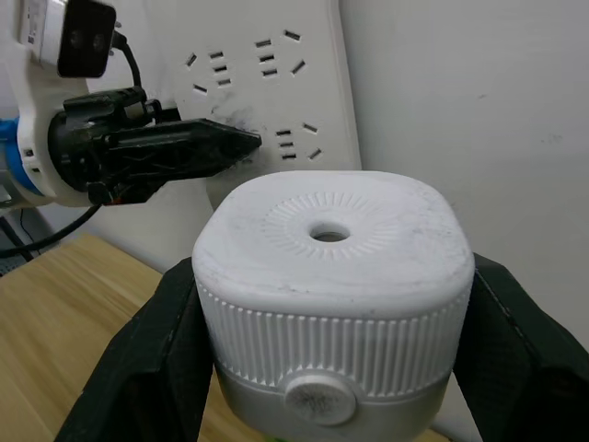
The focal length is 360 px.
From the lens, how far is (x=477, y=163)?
0.187 meters

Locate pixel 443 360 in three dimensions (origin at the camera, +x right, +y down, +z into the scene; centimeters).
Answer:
(2.8, 2.6, 6.7)

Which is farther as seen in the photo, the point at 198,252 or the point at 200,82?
the point at 200,82

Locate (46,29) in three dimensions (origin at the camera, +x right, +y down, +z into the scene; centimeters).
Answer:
(-11.3, -8.7, 16.0)

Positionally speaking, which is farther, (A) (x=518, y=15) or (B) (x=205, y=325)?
(A) (x=518, y=15)

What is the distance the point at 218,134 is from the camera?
0.558 ft

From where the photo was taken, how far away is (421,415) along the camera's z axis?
0.071 m

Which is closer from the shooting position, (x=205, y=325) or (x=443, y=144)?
(x=205, y=325)

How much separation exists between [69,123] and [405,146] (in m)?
0.179

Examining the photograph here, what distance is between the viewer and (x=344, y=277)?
62mm

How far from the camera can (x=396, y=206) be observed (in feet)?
0.278

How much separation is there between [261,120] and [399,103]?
76 mm

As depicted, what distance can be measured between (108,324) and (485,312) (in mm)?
439

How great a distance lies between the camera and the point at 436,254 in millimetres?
67

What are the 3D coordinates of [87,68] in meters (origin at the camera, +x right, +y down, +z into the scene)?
(-0.108, -0.079, 0.184)

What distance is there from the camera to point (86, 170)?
18.2 centimetres

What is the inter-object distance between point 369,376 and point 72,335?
1.478ft

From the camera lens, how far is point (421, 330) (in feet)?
0.199

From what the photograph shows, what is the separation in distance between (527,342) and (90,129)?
7.56 inches

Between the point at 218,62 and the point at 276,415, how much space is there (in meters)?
0.180

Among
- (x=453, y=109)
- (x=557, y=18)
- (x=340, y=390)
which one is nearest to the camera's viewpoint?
(x=340, y=390)

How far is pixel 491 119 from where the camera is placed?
173 mm

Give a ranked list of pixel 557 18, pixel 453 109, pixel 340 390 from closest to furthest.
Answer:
pixel 340 390, pixel 557 18, pixel 453 109
